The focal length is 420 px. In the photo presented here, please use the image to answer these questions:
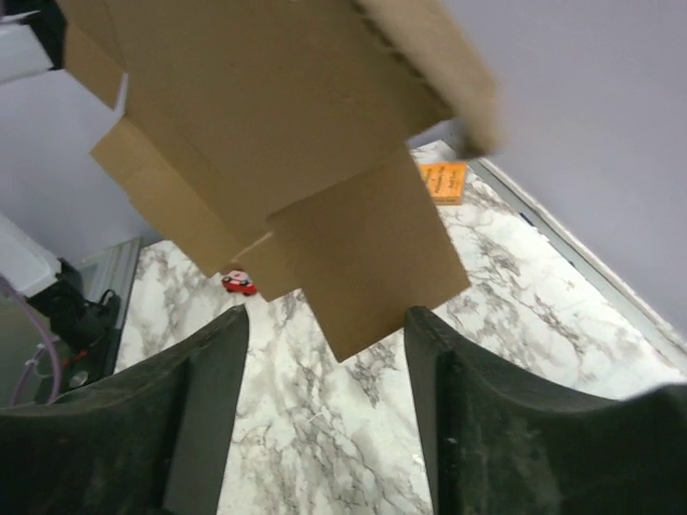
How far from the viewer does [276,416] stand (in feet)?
1.760

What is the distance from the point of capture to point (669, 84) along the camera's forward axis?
39.7 cm

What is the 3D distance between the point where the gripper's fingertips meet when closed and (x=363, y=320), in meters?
0.017

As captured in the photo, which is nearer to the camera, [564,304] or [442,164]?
[564,304]

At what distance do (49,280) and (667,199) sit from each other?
0.818m

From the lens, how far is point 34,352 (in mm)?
747

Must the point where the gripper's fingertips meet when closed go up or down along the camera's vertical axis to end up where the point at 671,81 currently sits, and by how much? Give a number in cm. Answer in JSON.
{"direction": "up", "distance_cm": 18.6}

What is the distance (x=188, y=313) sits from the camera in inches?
28.57

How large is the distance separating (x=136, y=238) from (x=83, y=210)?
4.73 inches

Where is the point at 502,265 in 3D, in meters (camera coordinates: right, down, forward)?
(0.233, 0.009, 0.624)

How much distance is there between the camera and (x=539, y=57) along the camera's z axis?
57.0 cm

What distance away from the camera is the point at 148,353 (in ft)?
2.230

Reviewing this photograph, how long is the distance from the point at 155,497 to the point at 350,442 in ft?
1.471

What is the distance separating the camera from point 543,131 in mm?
622

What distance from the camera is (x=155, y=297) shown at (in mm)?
784

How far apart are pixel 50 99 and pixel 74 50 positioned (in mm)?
531

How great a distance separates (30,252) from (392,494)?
594mm

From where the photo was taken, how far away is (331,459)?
0.478m

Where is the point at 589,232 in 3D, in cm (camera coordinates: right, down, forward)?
(34.8, -3.9, 59.7)

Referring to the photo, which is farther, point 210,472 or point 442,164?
point 442,164

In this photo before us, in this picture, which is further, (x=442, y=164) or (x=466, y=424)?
(x=442, y=164)

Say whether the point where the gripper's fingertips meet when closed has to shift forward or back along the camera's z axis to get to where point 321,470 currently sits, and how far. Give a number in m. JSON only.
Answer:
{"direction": "forward", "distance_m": 0.323}

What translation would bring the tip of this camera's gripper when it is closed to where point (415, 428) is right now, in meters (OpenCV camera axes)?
(0.087, 0.174, 0.330)

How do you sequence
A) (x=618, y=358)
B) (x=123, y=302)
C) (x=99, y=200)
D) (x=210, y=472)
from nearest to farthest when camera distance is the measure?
1. (x=210, y=472)
2. (x=618, y=358)
3. (x=123, y=302)
4. (x=99, y=200)

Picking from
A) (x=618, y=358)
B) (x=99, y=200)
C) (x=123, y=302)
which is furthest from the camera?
(x=99, y=200)

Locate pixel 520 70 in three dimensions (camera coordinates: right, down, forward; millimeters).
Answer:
(260, -282, 624)

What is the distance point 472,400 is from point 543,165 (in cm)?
67.2
